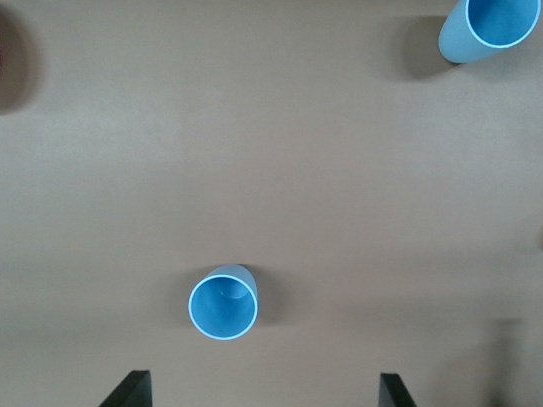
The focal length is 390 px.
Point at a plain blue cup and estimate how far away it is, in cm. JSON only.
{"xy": [490, 20], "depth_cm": 46.3}
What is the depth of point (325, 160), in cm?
52.2
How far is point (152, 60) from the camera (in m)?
0.492
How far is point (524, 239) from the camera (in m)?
0.549
